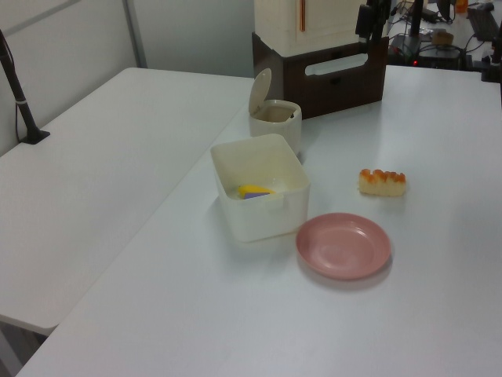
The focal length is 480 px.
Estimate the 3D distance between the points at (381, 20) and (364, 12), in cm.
11.4
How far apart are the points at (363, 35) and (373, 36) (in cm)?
12.1
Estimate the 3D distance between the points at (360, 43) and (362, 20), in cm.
5.5
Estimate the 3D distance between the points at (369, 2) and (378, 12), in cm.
3.2
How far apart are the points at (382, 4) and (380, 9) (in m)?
0.028
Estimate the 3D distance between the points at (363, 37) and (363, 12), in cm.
5.5
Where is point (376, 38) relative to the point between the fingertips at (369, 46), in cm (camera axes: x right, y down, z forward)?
2.3, -2.6, 2.7
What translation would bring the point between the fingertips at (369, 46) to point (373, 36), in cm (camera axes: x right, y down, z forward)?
1.8, -3.2, 2.7
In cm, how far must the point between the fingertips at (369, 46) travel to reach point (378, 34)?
4.7
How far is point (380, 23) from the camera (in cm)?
109.8
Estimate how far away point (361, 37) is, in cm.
103.1
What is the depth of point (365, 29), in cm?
100.3
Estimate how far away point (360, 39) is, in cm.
103.7
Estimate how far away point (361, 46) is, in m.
1.044
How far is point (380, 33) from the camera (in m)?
1.108
